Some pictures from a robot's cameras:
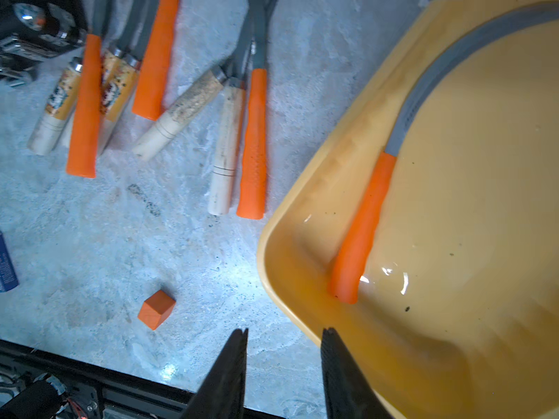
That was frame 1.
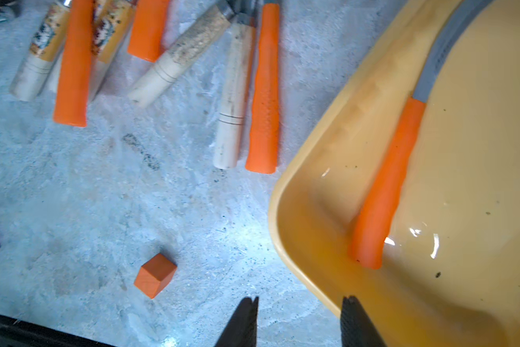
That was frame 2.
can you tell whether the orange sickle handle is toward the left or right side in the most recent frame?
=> left
